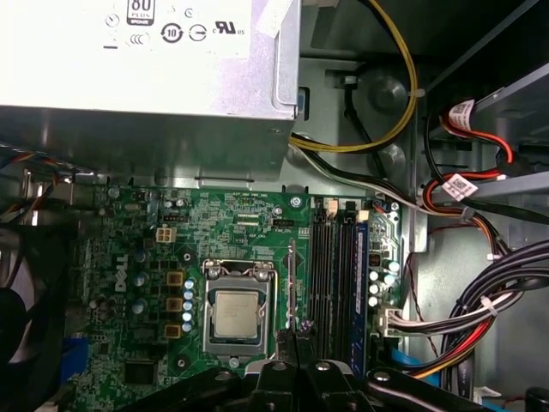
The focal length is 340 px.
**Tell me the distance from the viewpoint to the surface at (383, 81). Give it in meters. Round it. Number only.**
0.27

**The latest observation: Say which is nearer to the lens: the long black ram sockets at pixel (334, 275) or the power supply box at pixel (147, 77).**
power supply box

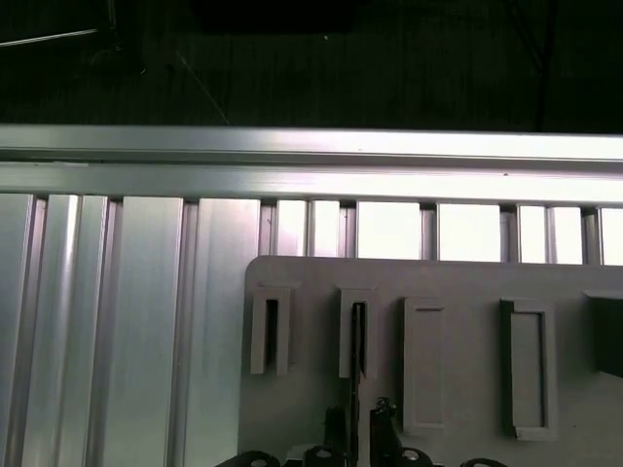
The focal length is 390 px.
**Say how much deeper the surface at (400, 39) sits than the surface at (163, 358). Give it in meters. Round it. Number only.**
0.81

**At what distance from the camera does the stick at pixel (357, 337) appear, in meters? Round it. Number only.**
0.17

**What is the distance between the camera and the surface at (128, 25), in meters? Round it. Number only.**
1.00

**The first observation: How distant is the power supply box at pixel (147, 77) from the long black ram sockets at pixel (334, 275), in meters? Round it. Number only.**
0.18

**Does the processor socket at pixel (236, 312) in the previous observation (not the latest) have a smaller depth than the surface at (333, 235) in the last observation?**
no

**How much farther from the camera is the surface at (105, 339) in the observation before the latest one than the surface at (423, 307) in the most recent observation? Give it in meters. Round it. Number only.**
0.07

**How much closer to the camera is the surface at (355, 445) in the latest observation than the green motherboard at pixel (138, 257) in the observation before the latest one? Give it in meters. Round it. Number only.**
0.10

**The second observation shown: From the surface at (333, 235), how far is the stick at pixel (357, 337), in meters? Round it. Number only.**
0.05

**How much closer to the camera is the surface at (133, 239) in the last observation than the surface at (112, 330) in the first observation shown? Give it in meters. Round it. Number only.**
0.05

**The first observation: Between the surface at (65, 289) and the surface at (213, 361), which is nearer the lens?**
surface at (65, 289)

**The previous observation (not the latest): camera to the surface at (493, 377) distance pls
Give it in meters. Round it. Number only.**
0.26

